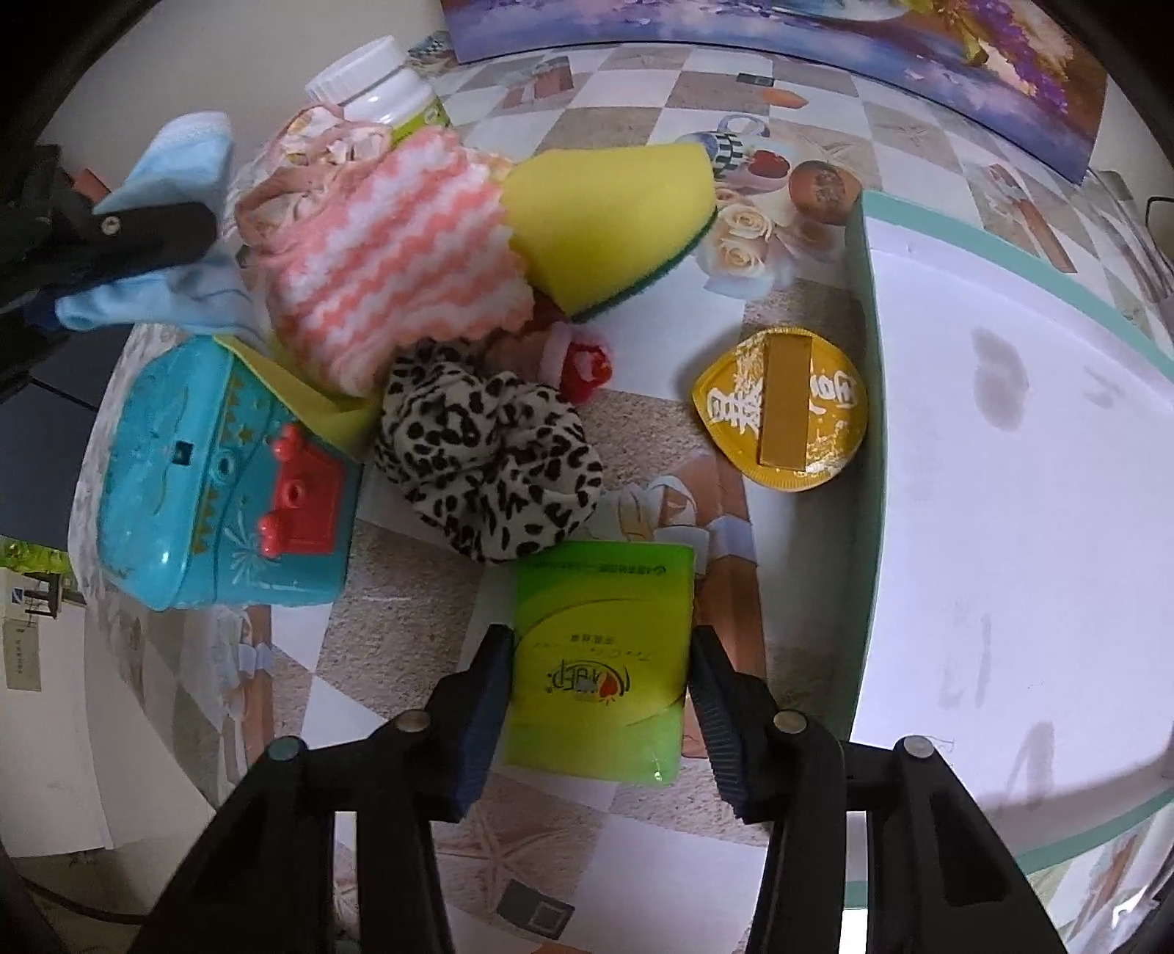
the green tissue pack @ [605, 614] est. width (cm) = 4.4
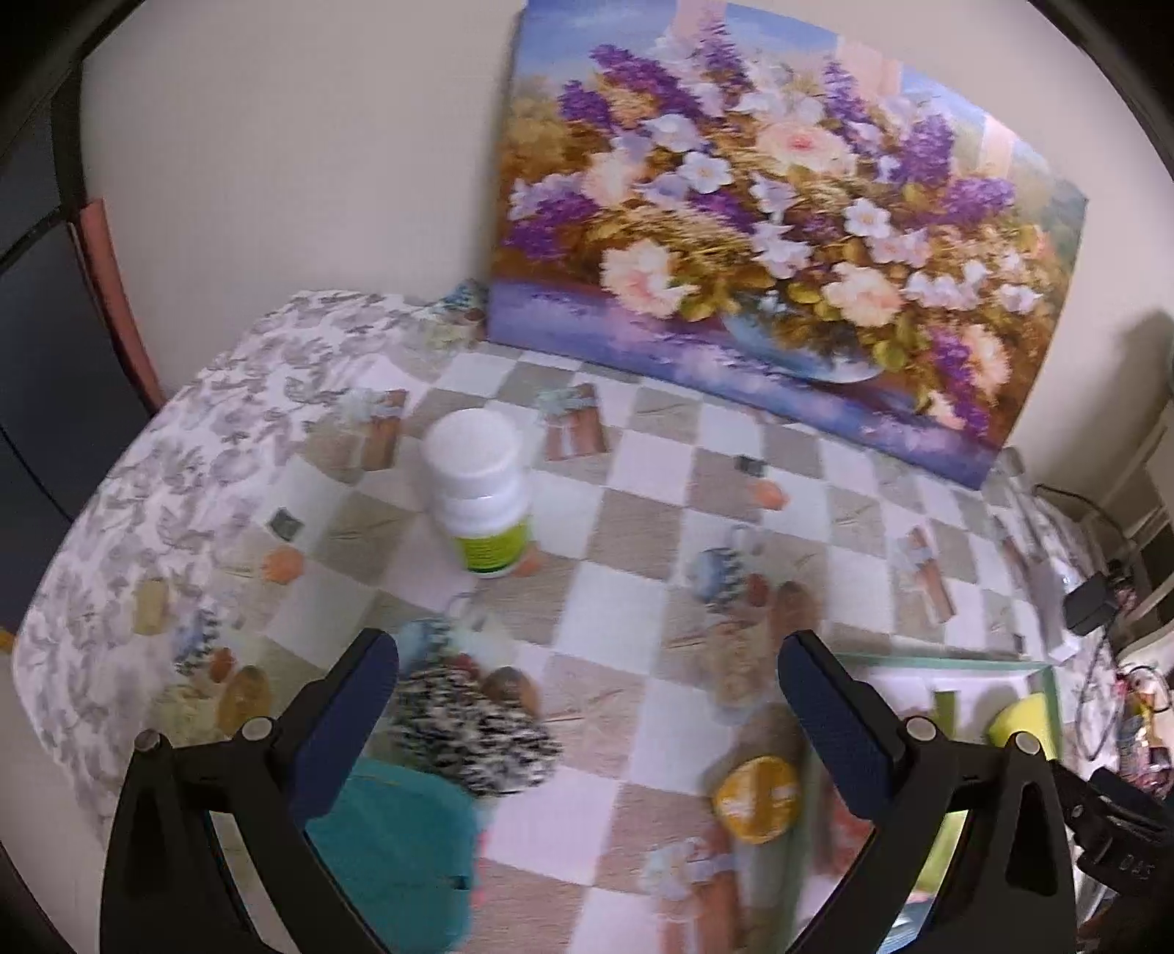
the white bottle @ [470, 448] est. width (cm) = 5.0
